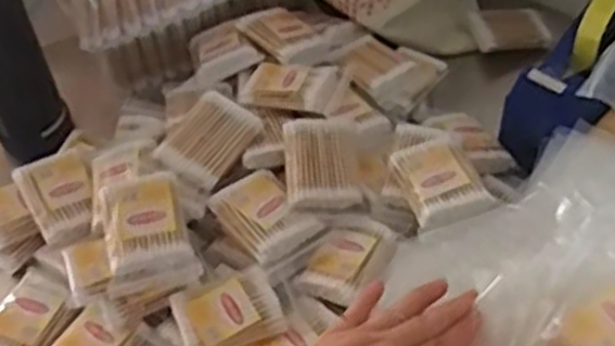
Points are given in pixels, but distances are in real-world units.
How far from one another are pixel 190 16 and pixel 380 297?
0.368 m

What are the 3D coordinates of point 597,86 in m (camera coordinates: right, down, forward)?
(0.221, -0.066, 0.641)

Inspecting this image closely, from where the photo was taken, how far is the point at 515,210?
0.609m

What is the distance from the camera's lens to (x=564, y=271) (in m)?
0.562

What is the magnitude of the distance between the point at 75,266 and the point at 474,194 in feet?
0.981

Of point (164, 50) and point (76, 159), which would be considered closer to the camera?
point (76, 159)

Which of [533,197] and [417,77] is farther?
[417,77]

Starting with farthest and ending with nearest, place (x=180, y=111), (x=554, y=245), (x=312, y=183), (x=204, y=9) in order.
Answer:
(x=204, y=9), (x=180, y=111), (x=312, y=183), (x=554, y=245)

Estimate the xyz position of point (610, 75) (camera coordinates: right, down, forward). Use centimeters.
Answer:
(23.2, -7.5, 64.4)

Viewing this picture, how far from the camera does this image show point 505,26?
2.665ft

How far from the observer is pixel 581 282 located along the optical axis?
54.4cm

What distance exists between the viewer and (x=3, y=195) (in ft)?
2.263

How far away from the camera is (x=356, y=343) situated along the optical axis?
498 millimetres

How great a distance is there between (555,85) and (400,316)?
0.240 meters

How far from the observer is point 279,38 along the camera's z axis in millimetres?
754

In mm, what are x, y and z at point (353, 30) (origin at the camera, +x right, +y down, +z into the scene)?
(43, -135, 803)

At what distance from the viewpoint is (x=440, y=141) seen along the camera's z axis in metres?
0.666

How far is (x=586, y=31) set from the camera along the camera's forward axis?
685 mm

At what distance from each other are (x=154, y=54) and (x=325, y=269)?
1.000ft

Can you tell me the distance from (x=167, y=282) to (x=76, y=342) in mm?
77

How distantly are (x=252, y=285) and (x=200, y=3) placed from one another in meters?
0.301

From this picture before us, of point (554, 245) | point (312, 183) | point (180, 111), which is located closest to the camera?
point (554, 245)
